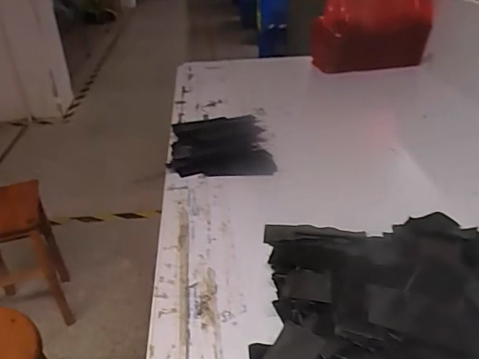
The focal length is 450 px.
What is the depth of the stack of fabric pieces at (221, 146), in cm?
106.5
